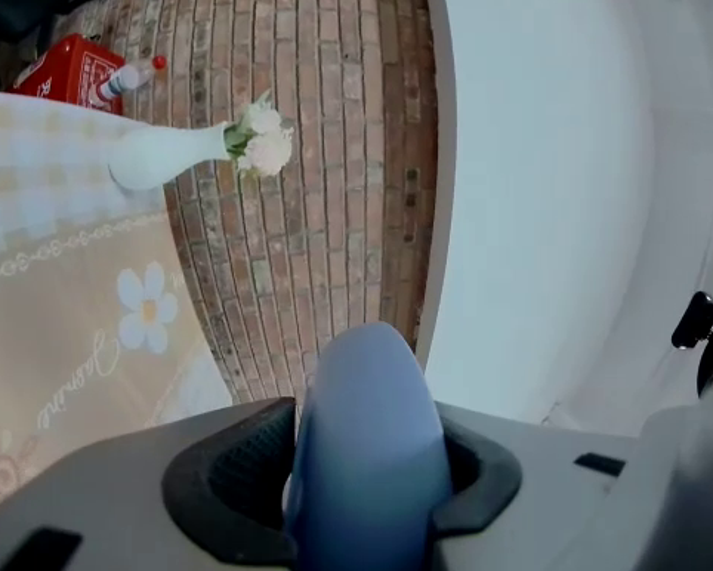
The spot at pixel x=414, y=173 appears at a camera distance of 26.0 inches.
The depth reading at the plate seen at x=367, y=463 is 2.4 inches.
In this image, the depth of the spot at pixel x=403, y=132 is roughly 23.7 inches.
